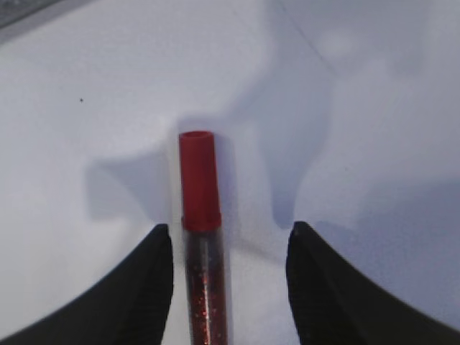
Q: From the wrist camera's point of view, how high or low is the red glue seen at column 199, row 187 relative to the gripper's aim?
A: Offset is 0.017 m up.
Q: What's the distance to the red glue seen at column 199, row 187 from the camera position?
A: About 0.116 m.
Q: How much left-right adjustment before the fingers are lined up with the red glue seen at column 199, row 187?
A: 0.009 m to the left.
